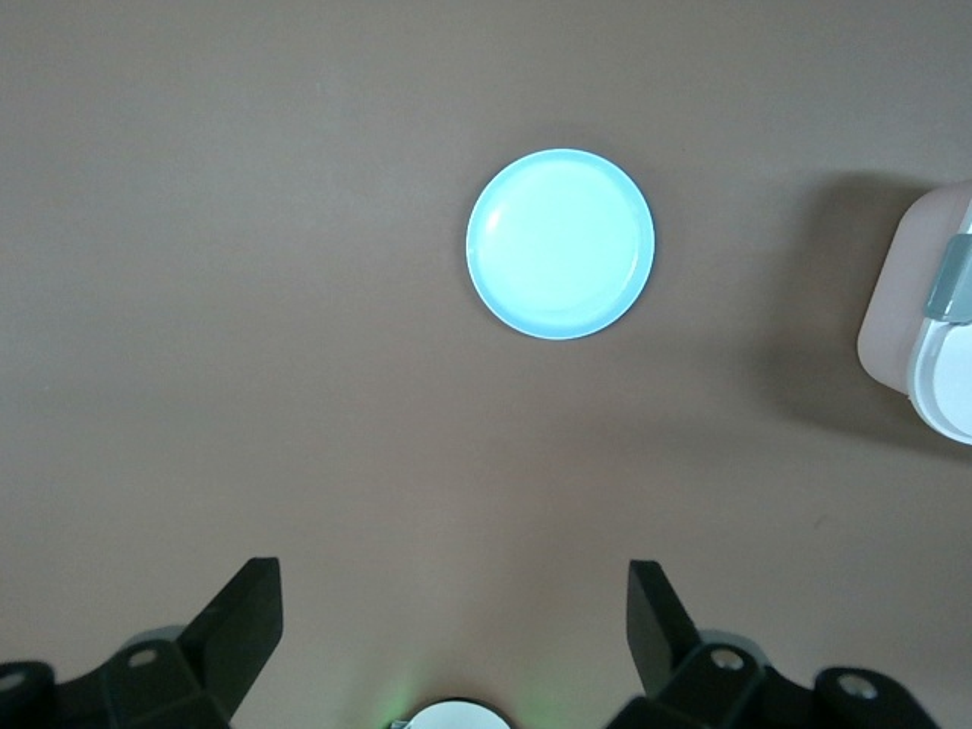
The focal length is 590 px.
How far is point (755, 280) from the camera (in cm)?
59.4
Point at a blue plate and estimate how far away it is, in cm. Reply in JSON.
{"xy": [562, 228], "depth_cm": 59.3}
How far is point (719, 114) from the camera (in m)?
0.57
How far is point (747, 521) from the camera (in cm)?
64.4
